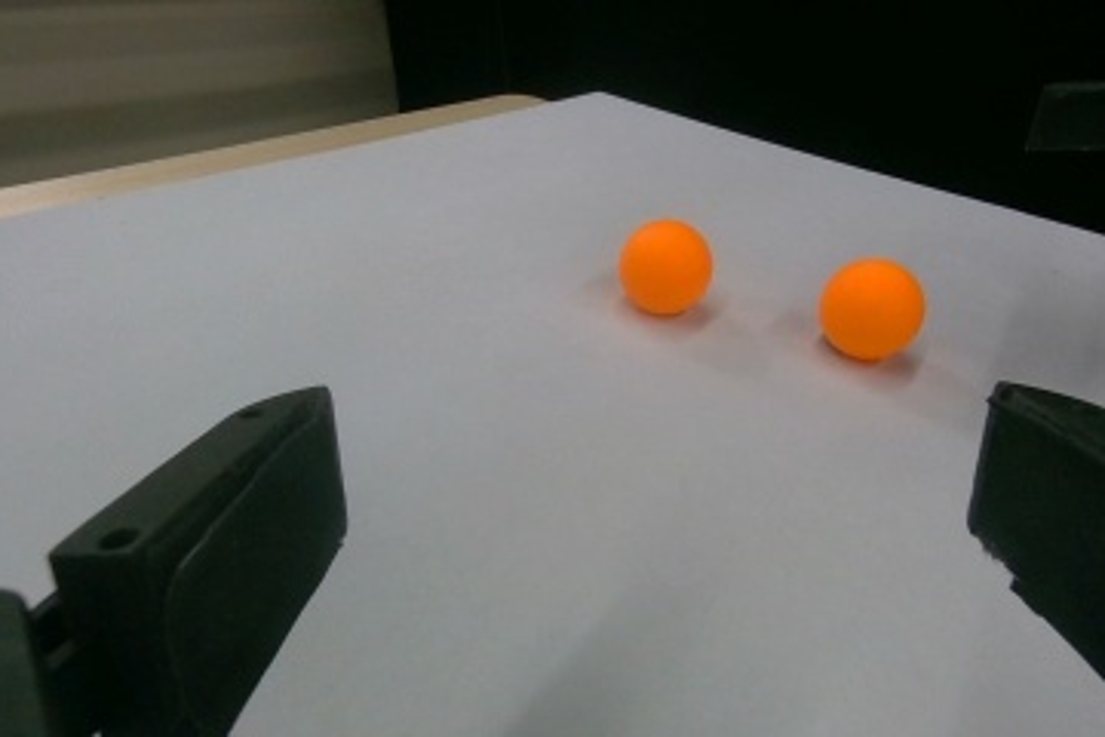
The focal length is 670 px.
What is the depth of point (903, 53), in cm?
75.1
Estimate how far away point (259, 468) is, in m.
0.070
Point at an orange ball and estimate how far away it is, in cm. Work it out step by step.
Pixel: (664, 268)
Opposite edges: (632, 300), (699, 233)
Apparent span = sqrt((699 - 632)^2 + (300 - 233)^2) = 95 px
Actual span: about 3.9 cm
Distance from the camera = focal length * actual span / apparent span = 670 * 3.9 / 95 = 27.5 cm
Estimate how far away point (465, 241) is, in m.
0.333
